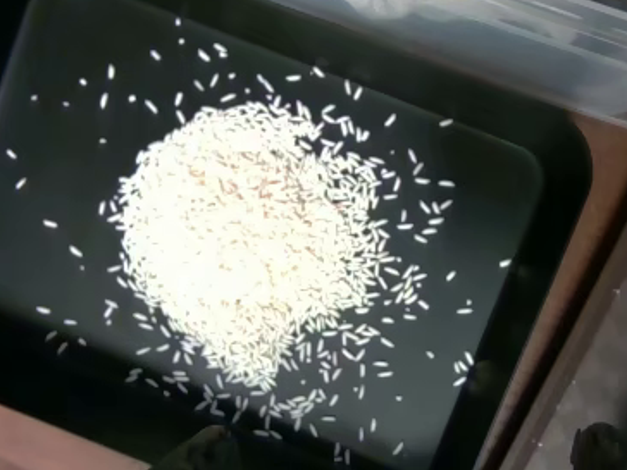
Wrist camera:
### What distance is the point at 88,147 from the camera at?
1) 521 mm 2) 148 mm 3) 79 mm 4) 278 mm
4

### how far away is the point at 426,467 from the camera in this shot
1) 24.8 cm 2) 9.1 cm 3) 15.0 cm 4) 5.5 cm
1

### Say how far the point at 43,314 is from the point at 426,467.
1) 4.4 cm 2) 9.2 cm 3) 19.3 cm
3

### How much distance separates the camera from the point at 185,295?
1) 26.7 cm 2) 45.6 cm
1

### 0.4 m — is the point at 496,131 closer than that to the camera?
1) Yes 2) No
1

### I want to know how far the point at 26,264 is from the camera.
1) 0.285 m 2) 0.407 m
1

